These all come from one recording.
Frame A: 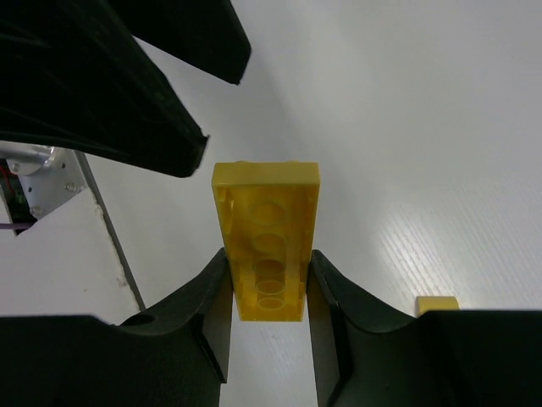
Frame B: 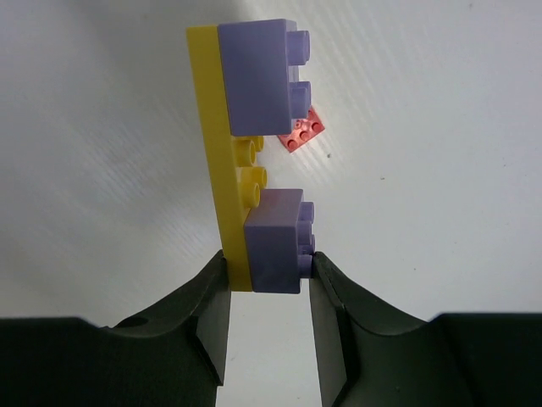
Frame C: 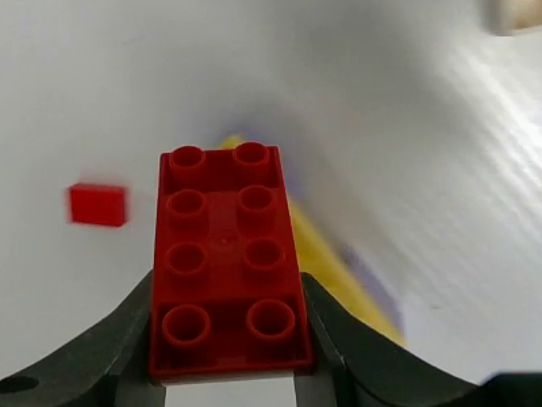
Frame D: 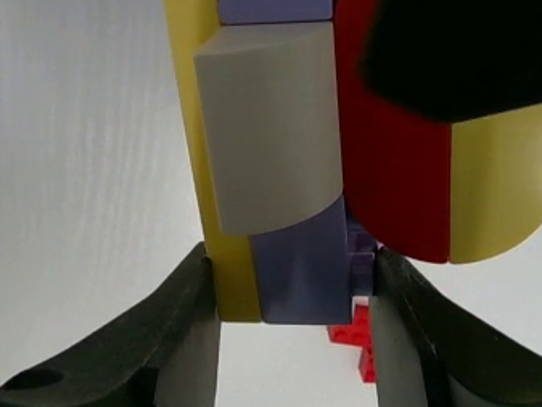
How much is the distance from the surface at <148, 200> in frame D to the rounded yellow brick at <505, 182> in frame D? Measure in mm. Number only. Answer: 173
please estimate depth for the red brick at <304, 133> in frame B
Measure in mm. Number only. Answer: 183
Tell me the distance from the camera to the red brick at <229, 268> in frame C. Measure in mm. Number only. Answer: 113
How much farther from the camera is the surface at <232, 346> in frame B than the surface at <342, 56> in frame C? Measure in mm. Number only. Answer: 65
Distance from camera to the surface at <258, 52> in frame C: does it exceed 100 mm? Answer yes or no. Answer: Yes
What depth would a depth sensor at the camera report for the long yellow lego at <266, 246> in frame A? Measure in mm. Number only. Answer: 119
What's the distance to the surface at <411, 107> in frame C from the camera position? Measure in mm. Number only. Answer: 192
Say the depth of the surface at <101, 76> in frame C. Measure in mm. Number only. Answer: 211
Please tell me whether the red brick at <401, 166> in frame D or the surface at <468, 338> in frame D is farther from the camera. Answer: red brick at <401, 166> in frame D
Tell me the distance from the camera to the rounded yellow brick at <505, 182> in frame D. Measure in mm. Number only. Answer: 107
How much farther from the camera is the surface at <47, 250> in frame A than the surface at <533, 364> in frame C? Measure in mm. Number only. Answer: 198
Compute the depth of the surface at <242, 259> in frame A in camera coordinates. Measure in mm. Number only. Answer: 125
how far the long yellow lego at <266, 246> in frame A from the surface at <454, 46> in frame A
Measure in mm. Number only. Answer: 294
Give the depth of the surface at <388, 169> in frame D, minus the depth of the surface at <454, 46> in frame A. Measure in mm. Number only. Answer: -191
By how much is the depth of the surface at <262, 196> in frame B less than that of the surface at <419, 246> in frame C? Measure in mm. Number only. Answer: 69
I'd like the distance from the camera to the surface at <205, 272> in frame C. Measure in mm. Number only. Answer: 110
